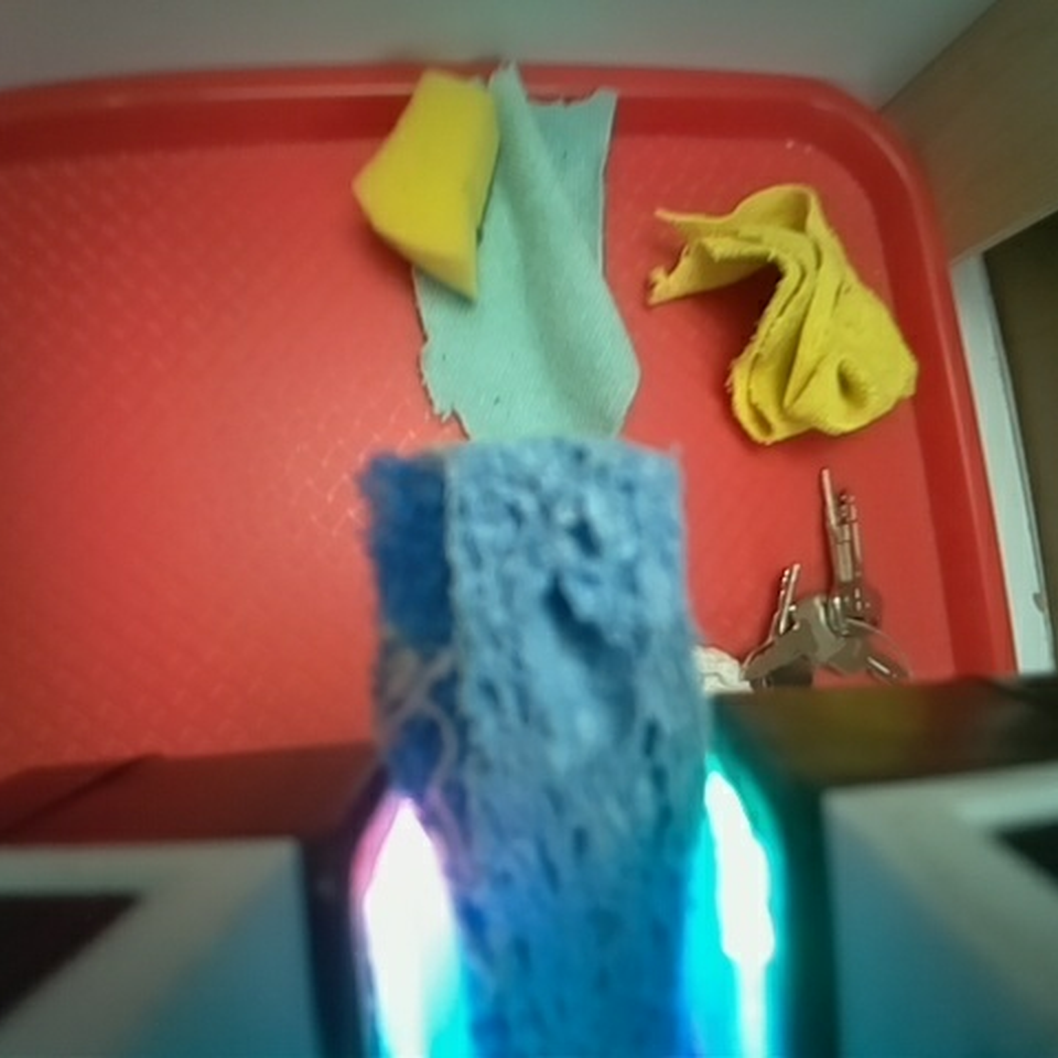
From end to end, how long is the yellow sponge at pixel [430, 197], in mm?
57 mm.

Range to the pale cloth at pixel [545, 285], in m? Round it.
0.23 m.

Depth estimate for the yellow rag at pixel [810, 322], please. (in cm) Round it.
24 cm.

